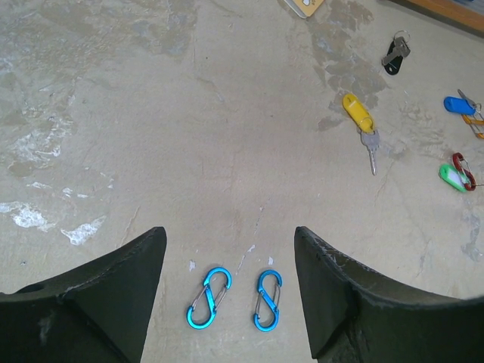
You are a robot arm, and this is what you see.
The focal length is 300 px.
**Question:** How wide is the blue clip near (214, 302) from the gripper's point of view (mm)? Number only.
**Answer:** 20

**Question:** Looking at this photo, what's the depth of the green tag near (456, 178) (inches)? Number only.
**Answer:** 14.1

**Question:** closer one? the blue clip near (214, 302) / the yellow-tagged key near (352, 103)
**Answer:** blue clip

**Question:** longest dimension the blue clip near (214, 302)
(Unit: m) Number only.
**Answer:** 0.052

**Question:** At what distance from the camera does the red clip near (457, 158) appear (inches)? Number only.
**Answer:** 14.2

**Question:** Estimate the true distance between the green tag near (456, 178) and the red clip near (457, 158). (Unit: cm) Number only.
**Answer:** 2.5

